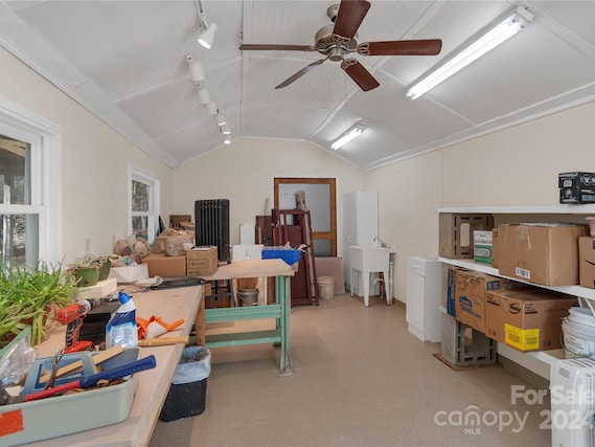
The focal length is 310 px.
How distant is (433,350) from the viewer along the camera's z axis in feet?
11.2

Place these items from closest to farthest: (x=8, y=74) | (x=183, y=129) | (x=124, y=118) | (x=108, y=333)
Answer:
1. (x=108, y=333)
2. (x=8, y=74)
3. (x=124, y=118)
4. (x=183, y=129)

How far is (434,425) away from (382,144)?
3603 mm

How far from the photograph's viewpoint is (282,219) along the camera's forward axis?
553cm

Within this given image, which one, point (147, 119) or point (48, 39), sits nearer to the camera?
point (48, 39)

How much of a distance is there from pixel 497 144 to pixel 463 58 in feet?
3.67

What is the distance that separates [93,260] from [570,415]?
2.94m

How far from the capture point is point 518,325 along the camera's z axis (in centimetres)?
225

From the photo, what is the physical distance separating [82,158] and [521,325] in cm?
331

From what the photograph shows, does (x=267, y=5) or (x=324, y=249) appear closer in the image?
(x=267, y=5)

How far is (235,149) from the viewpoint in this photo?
5623 millimetres

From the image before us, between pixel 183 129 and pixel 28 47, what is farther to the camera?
pixel 183 129

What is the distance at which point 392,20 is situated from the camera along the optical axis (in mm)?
2280

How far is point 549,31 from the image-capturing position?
202 cm

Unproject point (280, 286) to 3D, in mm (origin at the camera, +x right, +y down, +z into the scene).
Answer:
(-165, 599, 2964)

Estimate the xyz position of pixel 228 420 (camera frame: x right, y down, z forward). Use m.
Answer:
(-0.50, 1.43, 2.24)

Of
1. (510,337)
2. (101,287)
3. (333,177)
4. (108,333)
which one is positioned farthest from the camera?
(333,177)

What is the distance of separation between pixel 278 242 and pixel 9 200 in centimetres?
390

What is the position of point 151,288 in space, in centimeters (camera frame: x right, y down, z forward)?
(-110, 48, 228)

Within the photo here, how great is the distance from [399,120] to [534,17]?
1851mm

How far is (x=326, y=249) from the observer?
600 centimetres

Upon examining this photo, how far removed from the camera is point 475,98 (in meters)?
2.88

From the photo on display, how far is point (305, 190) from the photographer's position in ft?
19.4
